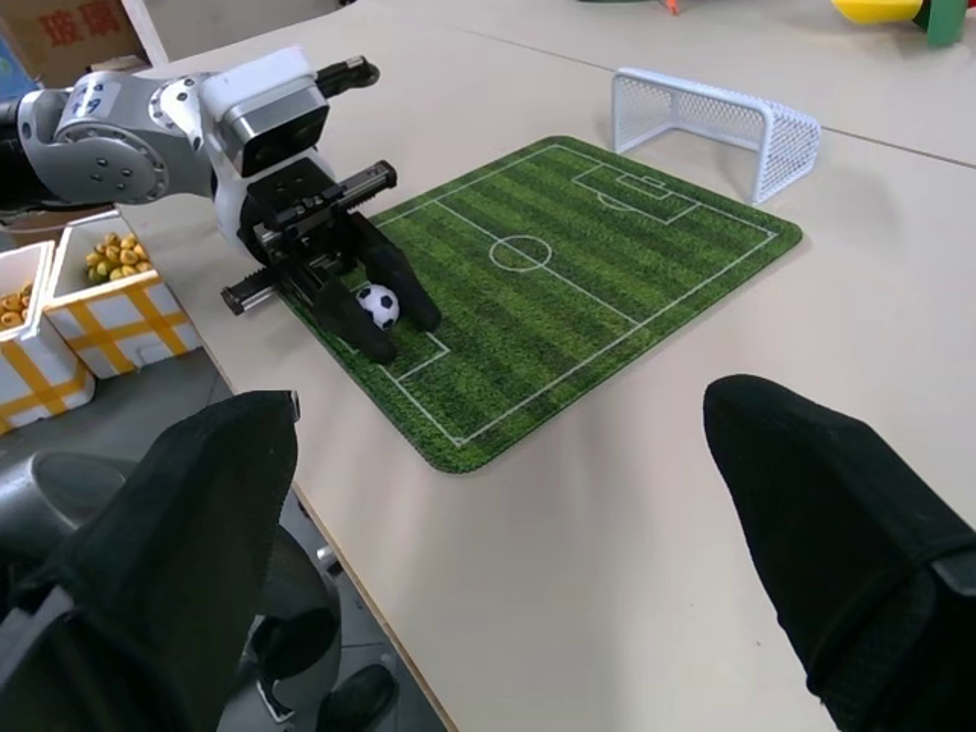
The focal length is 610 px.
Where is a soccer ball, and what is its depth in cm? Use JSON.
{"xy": [377, 298], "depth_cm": 29.2}
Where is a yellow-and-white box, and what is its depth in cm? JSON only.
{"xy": [127, 324], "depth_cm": 143.3}
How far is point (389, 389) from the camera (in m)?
0.28
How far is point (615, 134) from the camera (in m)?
0.40
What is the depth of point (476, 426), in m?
0.25
